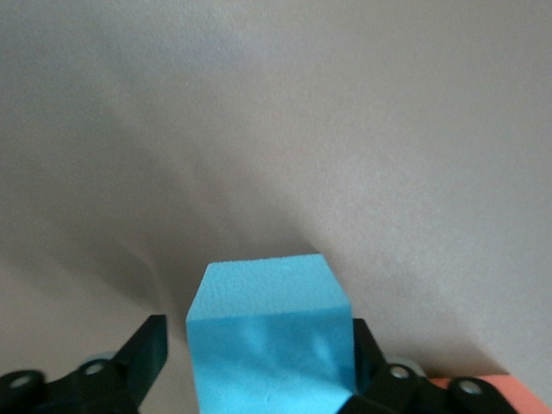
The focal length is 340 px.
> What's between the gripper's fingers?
A light blue block
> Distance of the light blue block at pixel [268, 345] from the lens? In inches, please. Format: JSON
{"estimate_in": 4.7}
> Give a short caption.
Blue block between black gripper fingers
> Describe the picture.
A light blue block sits between two black gripper fingers over a plain greyish-beige surface, with part of an orange object at the lower right.
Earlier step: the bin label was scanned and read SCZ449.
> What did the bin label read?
SCZ449
